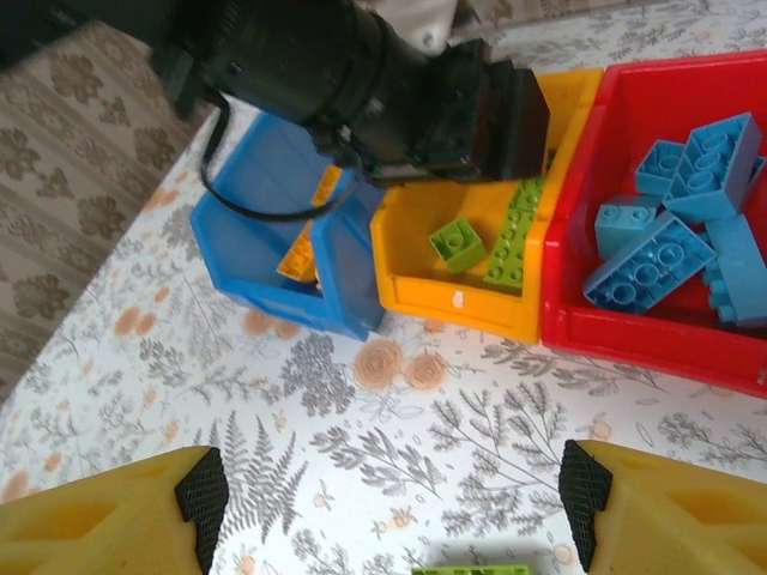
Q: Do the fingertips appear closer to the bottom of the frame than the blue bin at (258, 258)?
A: Yes.
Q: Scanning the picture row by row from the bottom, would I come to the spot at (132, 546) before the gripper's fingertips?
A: Yes.
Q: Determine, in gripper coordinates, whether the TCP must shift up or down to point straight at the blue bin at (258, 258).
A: It's down.
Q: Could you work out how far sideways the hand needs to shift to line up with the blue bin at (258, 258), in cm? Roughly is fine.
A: Estimate: 12 centimeters to the left.
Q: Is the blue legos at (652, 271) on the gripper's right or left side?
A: Should be right.
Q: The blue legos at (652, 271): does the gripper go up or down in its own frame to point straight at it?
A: The gripper should go down.
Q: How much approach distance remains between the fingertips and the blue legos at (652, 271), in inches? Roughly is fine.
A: About 7 inches.
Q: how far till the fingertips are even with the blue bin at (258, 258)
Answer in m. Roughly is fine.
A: 0.33 meters forward.
